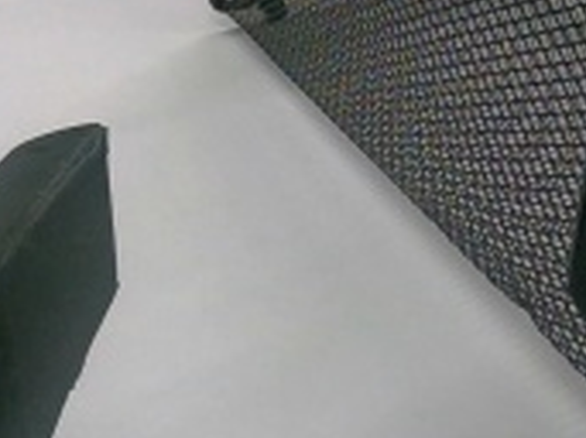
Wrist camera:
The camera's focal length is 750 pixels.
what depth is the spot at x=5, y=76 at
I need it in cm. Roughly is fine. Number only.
32
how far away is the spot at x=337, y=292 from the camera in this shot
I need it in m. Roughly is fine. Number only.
0.22
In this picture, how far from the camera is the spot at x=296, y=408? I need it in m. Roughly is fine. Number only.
0.19
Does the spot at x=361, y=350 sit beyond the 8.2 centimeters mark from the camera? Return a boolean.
True
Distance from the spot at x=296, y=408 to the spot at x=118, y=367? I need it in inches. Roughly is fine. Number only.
2
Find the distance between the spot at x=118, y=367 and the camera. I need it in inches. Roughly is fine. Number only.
8
